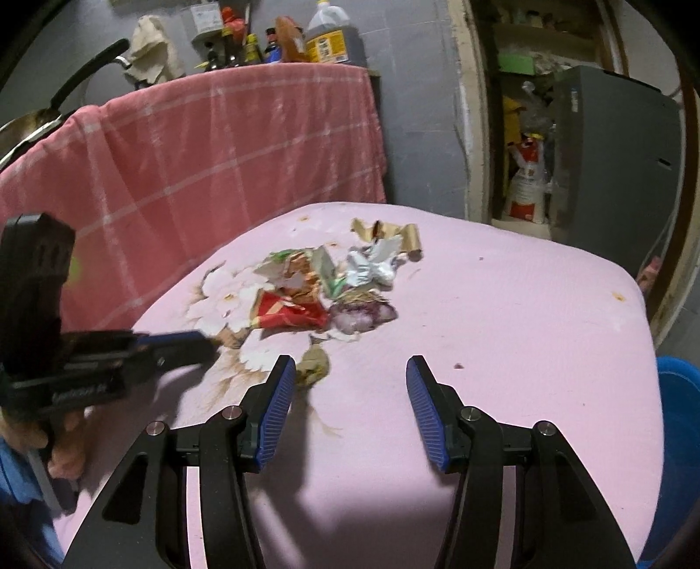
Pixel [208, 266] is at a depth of 279 millimetres.
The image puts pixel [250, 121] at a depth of 310 millimetres.
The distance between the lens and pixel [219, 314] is 200 millimetres.
